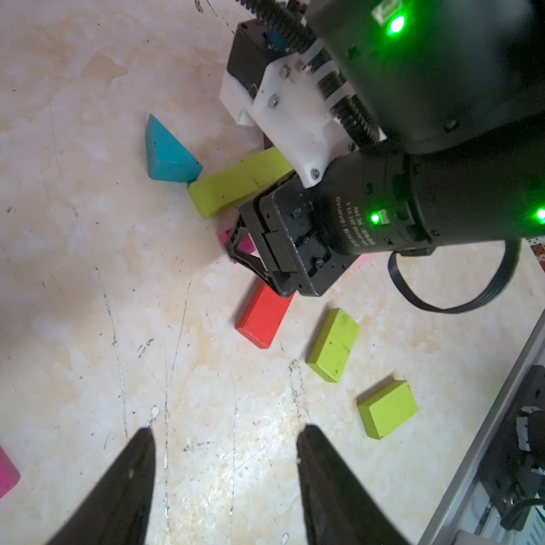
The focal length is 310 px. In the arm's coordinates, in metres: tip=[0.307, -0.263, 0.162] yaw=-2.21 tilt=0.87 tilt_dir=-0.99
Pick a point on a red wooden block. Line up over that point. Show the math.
Red wooden block: pixel (259, 323)
Spot straight below the gripper: (152, 408)
Error right in the image ~ 0.083 m
Error up in the image ~ 0.061 m
Image right, in the arm's axes = (cos(yaw), sin(yaw)) = (cos(-2.21), sin(-2.21)) = (-0.597, -0.803)
Image up, in the arm's axes = (-sin(yaw), cos(yaw)) = (0.803, -0.597)
Move = error right * image right + error up * image up = 0.083 * (-0.597, -0.803) + 0.061 * (0.803, -0.597) = (-0.001, -0.103) m
New position = tip + move = (0.307, -0.263) + (-0.001, -0.103) = (0.306, -0.366) m
Length of the move = sqrt((-0.001)**2 + (-0.103)**2) = 0.103 m
Lined up to begin with (within 0.02 m)? 0.103 >= 0.02, so no
